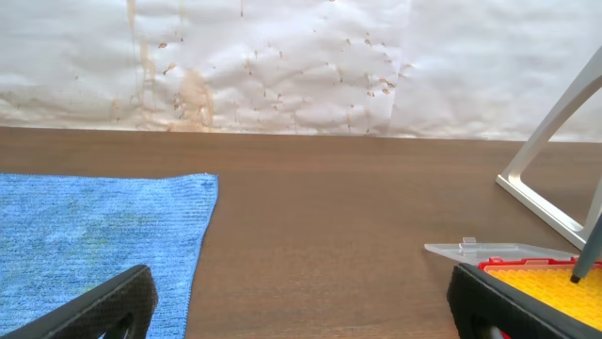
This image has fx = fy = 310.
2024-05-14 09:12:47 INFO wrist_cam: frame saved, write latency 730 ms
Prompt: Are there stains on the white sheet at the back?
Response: Yes, brownish stains.

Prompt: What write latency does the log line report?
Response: The log line reports a write latency of 730 ms.

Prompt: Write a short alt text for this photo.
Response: A brown tabletop with a blue cloth on the left and a red and yellow box with a clear lid on the right, seen between two dark gripper fingers.

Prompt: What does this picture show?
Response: It shows a gripper's view of a brown table holding a blue cloth, a red and yellow box with a clear lid and part of a white stand, with a stained white sheet behind.

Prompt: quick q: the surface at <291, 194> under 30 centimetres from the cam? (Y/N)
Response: N

